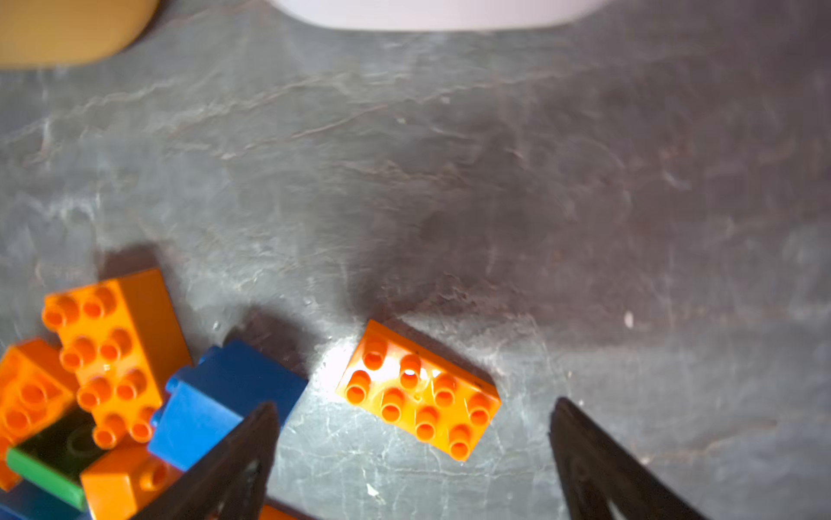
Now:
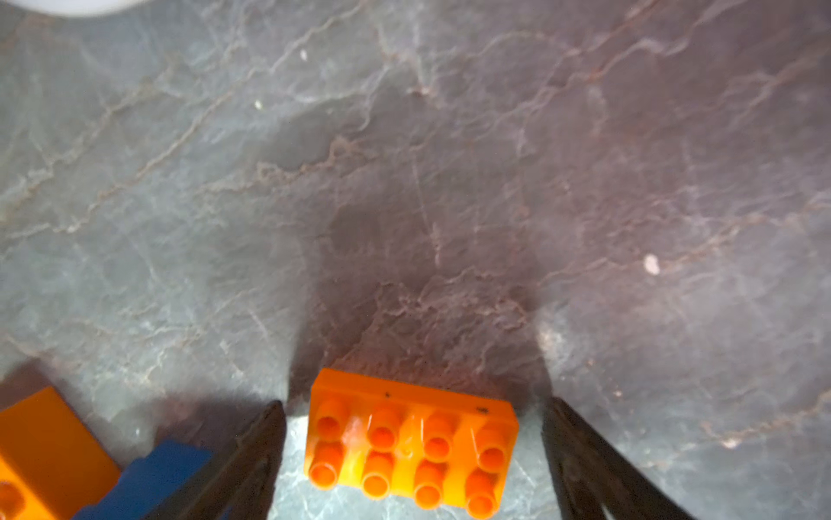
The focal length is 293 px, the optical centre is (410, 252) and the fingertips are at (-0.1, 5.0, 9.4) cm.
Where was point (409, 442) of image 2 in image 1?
[421, 391]
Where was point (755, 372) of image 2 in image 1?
[673, 415]
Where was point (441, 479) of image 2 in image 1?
[435, 423]
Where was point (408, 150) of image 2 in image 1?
[494, 188]
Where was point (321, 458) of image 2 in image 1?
[358, 381]
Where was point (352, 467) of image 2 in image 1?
[374, 396]
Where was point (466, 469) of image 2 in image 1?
[453, 422]
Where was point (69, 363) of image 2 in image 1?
[180, 255]
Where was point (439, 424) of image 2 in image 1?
[450, 383]
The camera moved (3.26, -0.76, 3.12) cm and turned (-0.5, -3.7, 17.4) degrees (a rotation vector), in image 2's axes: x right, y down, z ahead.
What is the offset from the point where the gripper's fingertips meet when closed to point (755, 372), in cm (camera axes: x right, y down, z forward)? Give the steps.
Match in image 1: (673, 415)
Lens distortion: small, but non-square pixels can throw off triangulation
Depth by eye ≈ 9.0 cm
Right of the camera ≈ 10.7 cm
Down from the camera ≈ 3.5 cm
From the fingertips = (right, down, depth) - fingertips = (10.7, 3.5, 9.0) - (-0.1, 5.0, 9.4) = (10.8, -1.5, -0.4) cm
Between the fingers? no
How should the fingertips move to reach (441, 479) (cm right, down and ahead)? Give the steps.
Match in image 1: (435, 423)
Lens distortion: small
Corrected for the turn = (435, 423) rotated by (0.5, 3.7, -17.4) degrees = (504, 404)
Disparity in y = 404 - 479 = -75 px
Pixels from centre = 404 - 252 = 152 px
Depth = (focal length · move down - pixels from centre · move ahead) / disparity = (293 · (-0.76) - 152 · 3.12) / (-75) = (-222.68 - 474.24) / (-75) = -696.92 / (-75) = 9.3 cm
Right of the camera ≈ 1.0 cm
Down from the camera ≈ 6.8 cm
From the fingertips = (right, down, depth) - fingertips = (1.0, 6.8, 9.3) - (-0.1, 5.0, 9.4) = (1.1, 1.8, -0.1) cm
Between the fingers? maybe
